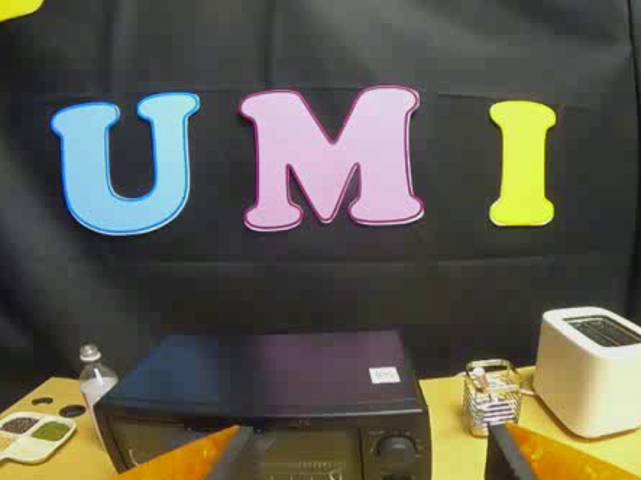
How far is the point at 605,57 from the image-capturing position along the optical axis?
920 mm

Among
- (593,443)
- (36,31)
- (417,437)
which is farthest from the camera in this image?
(36,31)

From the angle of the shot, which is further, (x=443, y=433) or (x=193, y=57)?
(x=193, y=57)

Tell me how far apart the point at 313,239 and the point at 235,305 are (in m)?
0.223

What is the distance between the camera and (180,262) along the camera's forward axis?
933 millimetres

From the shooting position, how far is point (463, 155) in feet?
3.067

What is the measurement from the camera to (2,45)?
841 millimetres

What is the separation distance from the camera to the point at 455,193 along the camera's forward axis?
94.3 cm

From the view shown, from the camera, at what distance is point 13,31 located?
2.757 ft

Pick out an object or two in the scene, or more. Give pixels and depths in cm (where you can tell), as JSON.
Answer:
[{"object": "small wire rack", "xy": [491, 396]}, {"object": "white pop-up toaster", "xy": [598, 369], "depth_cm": 51.8}, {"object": "black toaster oven", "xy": [275, 422], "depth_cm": 40.6}, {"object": "small clear bottle", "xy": [96, 376]}]

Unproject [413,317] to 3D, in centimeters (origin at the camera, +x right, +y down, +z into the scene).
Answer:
(19.1, 18.6, 96.4)

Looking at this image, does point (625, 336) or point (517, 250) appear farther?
point (517, 250)

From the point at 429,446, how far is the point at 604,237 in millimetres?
834

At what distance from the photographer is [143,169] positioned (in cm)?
90.5

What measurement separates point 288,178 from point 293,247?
158mm

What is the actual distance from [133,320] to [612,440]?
915mm

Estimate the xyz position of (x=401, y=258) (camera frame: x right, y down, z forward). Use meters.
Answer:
(0.164, 0.042, 0.952)

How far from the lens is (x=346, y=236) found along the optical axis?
3.098ft
